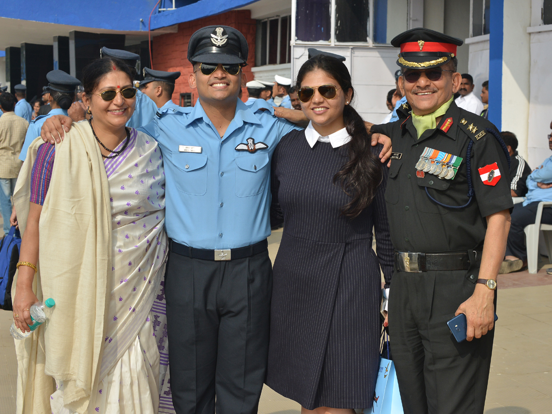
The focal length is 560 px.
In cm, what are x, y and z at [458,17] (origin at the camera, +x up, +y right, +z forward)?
(322, 311, 953)

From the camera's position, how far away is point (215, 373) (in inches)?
107

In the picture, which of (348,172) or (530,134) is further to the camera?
(530,134)

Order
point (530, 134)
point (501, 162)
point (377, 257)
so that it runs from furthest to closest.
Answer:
point (530, 134)
point (377, 257)
point (501, 162)

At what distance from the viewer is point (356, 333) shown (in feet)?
8.26

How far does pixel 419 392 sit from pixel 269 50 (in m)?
10.8

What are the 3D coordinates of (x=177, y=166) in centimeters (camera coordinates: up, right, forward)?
(19, -46, 264)

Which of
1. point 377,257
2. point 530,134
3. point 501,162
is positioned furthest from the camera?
point 530,134

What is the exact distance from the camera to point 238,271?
2.60 metres

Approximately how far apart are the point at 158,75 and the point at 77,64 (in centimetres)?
952

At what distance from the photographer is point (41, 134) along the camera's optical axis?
2498mm

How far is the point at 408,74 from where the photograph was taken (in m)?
2.43

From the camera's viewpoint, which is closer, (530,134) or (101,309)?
(101,309)

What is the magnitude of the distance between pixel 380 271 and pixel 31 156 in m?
1.65

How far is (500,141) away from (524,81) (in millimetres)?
5654

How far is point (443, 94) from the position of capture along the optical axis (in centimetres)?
240

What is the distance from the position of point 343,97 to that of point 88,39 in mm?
13399

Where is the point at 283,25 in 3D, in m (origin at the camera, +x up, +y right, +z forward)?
(3.80, 0.16, 11.78)

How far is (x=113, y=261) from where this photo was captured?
2480mm

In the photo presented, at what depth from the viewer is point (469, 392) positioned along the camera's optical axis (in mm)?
2281

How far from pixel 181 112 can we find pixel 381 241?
1168 millimetres

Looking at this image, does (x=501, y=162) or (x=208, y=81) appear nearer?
(x=501, y=162)

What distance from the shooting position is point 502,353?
160 inches
